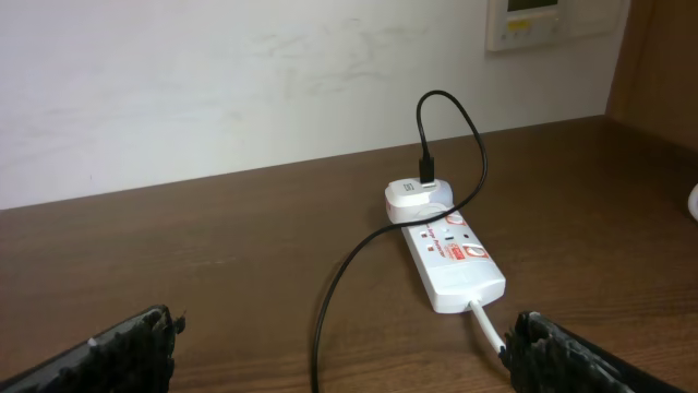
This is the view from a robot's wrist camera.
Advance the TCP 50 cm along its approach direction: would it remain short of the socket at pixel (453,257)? No
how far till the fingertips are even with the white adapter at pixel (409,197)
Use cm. 26 cm.
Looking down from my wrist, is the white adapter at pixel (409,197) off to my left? No
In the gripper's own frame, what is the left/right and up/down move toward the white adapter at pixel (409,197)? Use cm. Move the gripper 6 cm right and 8 cm down.
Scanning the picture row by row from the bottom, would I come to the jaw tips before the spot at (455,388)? No.
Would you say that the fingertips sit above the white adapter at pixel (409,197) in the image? No.
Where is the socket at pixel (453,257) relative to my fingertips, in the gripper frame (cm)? The TCP reaches the socket at pixel (453,257) after a tool-frame translation of 10 cm right, 12 cm down and 20 cm forward.
